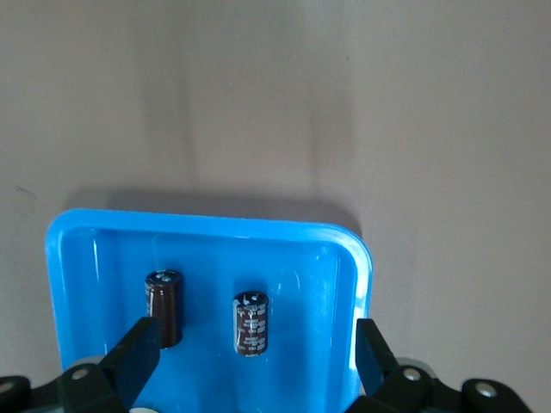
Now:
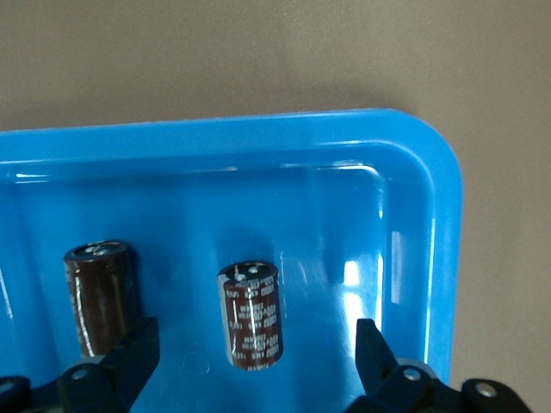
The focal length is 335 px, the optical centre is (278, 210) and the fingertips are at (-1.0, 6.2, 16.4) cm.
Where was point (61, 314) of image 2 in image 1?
[133, 311]
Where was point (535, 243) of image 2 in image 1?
[424, 294]
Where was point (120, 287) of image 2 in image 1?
[175, 302]
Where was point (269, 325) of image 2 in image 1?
[260, 331]
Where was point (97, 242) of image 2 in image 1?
[161, 271]
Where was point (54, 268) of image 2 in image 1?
[132, 281]
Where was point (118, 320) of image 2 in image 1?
[172, 321]
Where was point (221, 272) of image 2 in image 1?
[235, 297]
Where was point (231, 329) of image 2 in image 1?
[238, 332]
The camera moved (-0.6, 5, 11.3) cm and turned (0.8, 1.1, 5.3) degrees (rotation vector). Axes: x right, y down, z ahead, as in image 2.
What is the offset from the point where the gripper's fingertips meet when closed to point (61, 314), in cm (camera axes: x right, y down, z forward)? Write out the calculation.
Match in image 1: (133, 311)
Lens distortion: small
With the camera's turn undone = (133, 311) rotated by (-0.8, -1.1, -5.3) degrees = (135, 330)
Shift in x = 135 - 61 = 74 px
Pixels from centre = 135 - 278 = -143 px
Depth = (focal length * move right - pixels from centre * move ahead) / shift = (335 * (-0.6) - (-143) * 11.3) / 74 = (-201 - (-1615.9)) / 74 = 1414.9 / 74 = 19.1 cm
Right of the camera ~ -12.5 cm
Down from the camera ~ 6.1 cm
Offset = (right, down, depth) - fingertips = (-12.5, 6.1, 19.1) - (-1.0, 6.2, 16.4) = (-11.5, -0.1, 2.7) cm
Between the fingers? no
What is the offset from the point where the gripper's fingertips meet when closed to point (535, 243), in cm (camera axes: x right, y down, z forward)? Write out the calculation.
Match in image 1: (424, 294)
Lens distortion: small
With the camera's turn undone = (424, 294) rotated by (-0.8, -1.1, -5.3) degrees = (424, 285)
Shift in x = 424 - 535 = -111 px
Pixels from centre = 424 - 278 = 146 px
Depth = (focal length * move right - pixels from centre * move ahead) / shift = (335 * (-0.6) - 146 * 11.3) / (-111) = (-201 - 1649.8) / (-111) = -1850.8 / (-111) = 16.7 cm
Right of the camera ~ 13.0 cm
Down from the camera ~ 1.7 cm
Offset = (right, down, depth) - fingertips = (13.0, 1.7, 16.7) - (-1.0, 6.2, 16.4) = (14.0, -4.5, 0.3) cm
Between the fingers? no
